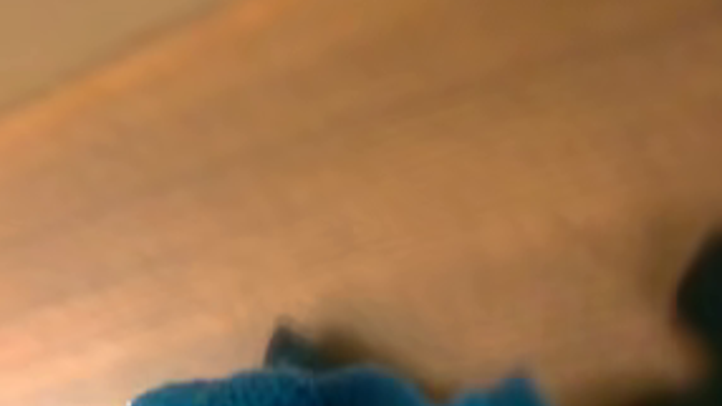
Prompt: I'm trying to figure out how much farther back the spot at (66, 94) is than the spot at (362, 150). Any idea?
(a) 13.8 centimeters
(b) 8.2 centimeters
Response: (b)

Prompt: From this vantage point, how far off is the spot at (294, 56)?
(a) 39.6 centimeters
(b) 24.2 centimeters
(c) 14.7 centimeters
(d) 64.9 centimeters
Response: (a)

Prompt: Check: the spot at (248, 145) nearer than 16 centimeters to camera?
(a) No
(b) Yes
Response: (a)

Prompt: Is the spot at (531, 377) in excess of 40 centimeters from the lens?
(a) No
(b) Yes
Response: (a)

Prompt: what is distance of the spot at (538, 81) to the camera
(a) 34.6 centimeters
(b) 110.2 centimeters
(c) 61.7 centimeters
Response: (a)

